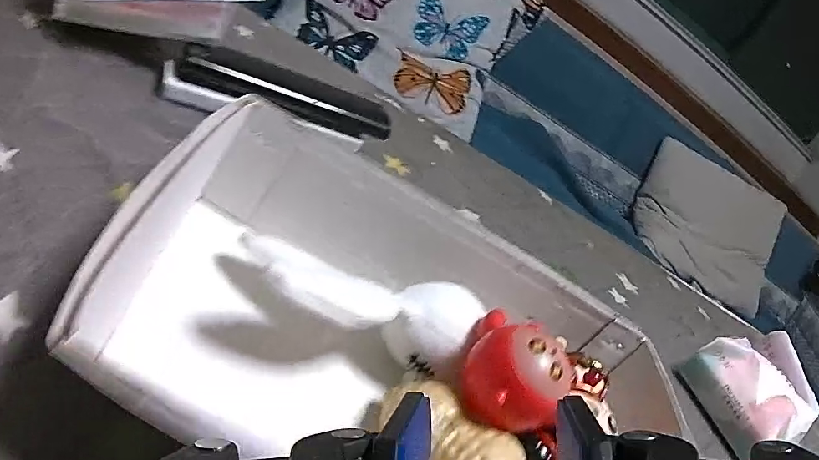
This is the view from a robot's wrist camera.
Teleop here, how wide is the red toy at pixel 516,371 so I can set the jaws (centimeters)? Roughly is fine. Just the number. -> 5
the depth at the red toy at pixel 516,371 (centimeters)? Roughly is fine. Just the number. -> 26
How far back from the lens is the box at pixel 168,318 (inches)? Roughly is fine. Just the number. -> 9
